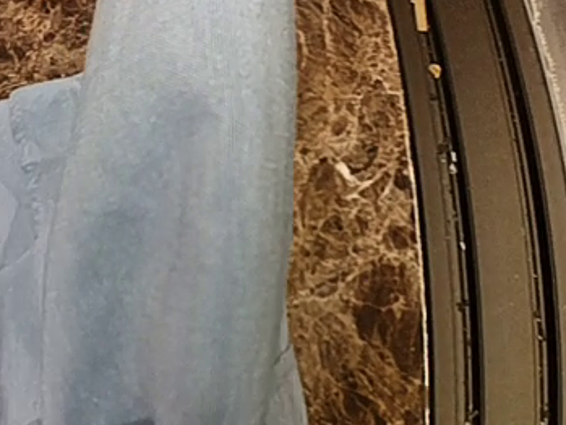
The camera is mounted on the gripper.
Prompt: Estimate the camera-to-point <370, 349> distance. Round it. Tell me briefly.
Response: I'd estimate 20 centimeters.

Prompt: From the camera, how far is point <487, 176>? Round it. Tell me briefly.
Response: 20 centimeters or so.

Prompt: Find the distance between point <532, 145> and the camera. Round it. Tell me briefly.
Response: Point <532, 145> sits about 20 centimeters away.

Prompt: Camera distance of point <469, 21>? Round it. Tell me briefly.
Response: It's about 21 centimeters away.

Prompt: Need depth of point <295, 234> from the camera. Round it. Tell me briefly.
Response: Depth: 21 centimeters.

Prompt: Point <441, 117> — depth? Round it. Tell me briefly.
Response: About 21 centimeters.

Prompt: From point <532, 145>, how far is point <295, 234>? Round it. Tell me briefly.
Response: Around 10 centimeters.

